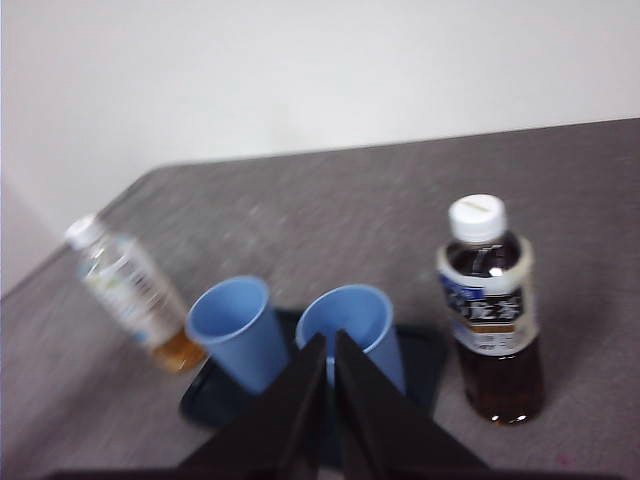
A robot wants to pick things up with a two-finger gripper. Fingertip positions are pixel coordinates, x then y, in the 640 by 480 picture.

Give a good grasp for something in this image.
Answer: [[199, 352], [277, 299]]

